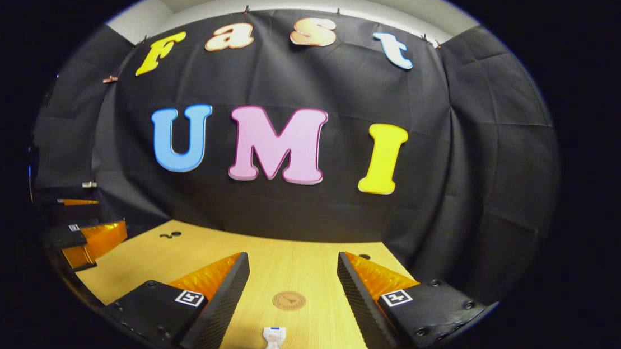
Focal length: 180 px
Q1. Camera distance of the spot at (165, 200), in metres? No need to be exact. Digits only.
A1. 0.66

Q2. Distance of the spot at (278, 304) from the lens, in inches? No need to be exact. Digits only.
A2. 14

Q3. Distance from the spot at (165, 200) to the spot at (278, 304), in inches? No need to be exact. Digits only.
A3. 29

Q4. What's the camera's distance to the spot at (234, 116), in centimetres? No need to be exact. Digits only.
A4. 59

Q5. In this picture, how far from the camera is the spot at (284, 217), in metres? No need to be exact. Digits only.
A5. 0.71

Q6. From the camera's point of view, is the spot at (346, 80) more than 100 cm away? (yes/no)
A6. No

